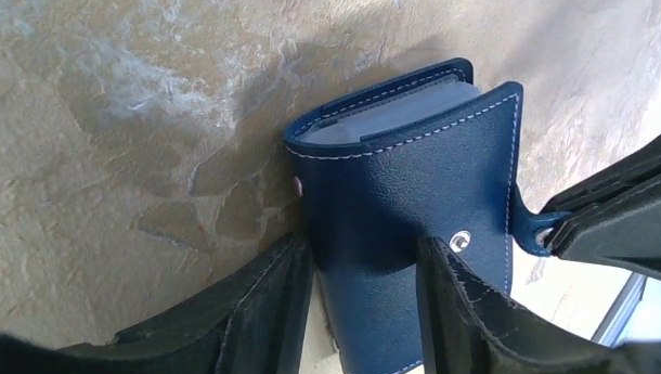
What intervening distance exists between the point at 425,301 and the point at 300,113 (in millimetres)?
65

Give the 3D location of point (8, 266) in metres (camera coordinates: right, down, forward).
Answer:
(-0.065, 0.016, 0.104)

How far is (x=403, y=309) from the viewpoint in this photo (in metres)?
0.161

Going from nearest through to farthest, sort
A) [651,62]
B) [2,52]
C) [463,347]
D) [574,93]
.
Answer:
[463,347] → [2,52] → [574,93] → [651,62]

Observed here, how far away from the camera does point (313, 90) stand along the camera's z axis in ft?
0.461

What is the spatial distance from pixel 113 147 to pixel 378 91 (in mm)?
75

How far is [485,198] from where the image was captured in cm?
15.2

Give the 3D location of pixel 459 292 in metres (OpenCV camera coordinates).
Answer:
(0.026, 0.021, 0.091)

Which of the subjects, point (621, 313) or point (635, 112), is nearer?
point (635, 112)

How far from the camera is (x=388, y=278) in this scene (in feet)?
0.495

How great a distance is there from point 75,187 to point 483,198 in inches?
4.52

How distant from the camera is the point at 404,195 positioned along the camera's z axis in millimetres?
137

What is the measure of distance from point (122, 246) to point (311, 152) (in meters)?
0.050

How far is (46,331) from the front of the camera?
0.113 metres

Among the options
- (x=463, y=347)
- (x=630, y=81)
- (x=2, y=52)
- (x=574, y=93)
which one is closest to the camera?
(x=463, y=347)

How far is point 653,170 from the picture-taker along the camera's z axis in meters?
0.140

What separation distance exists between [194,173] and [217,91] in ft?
0.072

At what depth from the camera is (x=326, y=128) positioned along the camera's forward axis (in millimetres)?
134

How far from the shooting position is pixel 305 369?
181mm

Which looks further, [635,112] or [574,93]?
[635,112]

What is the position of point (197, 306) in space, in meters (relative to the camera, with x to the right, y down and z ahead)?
(-0.024, 0.022, 0.090)

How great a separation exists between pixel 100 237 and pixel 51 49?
0.042m

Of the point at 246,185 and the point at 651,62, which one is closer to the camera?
the point at 246,185
